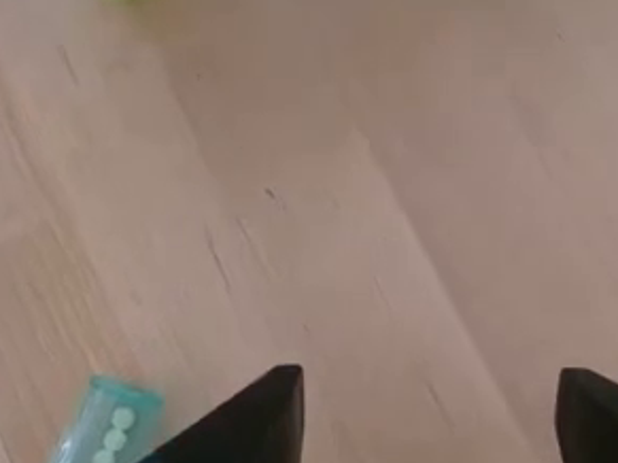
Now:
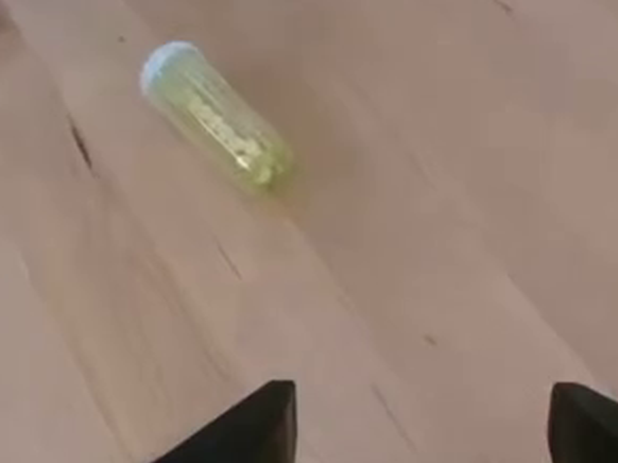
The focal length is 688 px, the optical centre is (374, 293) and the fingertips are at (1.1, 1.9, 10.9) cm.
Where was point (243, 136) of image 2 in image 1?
out of view
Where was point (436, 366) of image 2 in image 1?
[276, 225]
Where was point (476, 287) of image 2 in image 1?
[334, 152]
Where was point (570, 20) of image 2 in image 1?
out of view
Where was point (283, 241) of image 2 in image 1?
[135, 57]
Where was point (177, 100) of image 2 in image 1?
out of view
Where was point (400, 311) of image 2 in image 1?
[249, 160]
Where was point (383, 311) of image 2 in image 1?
[231, 157]
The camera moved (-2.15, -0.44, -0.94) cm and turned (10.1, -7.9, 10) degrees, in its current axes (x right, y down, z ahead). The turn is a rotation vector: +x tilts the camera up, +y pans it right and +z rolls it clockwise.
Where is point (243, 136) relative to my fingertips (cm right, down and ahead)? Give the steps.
Match in image 1: out of view, so can't triangulate
Depth: about 25.7 cm
Right of the camera = (x - centre x) * depth / focal length = (243 - 374) * 25.7 / 688 = -4.9 cm
Down from the camera = (y - centre y) * depth / focal length = (136 - 293) * 25.7 / 688 = -5.9 cm
Offset = (right, down, depth) - fingertips = (-4.9, -5.9, 25.7) - (1.1, 1.9, 10.9) = (-6.0, -7.8, 14.8) cm
Would closing now pinch that exact spot? no
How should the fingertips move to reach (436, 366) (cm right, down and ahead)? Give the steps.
Match in image 1: (276, 225)
Lens distortion: small
Corrected for the turn = (276, 225) rotated by (-10.1, 7.9, -10) degrees = (372, 356)
Disparity in x = 372 - 436 = -64 px
Pixels from centre = 372 - 374 = -2 px
Depth = (focal length * move right - pixels from centre * move ahead) / disparity = (688 * (-2.15) - (-2) * (-0.94)) / (-64) = (-1479.2 - 1.88) / (-64) = -1481.08 / (-64) = 23.1 cm
Right of the camera = (x - centre x) * depth / focal length = (436 - 374) * 23.1 / 688 = 2.1 cm
Down from the camera = (y - centre y) * depth / focal length = (366 - 293) * 23.1 / 688 = 2.5 cm
Offset = (right, down, depth) - fingertips = (2.1, 2.5, 23.1) - (1.1, 1.9, 10.9) = (1.0, 0.6, 12.2) cm
Would closing now pinch that exact spot? no
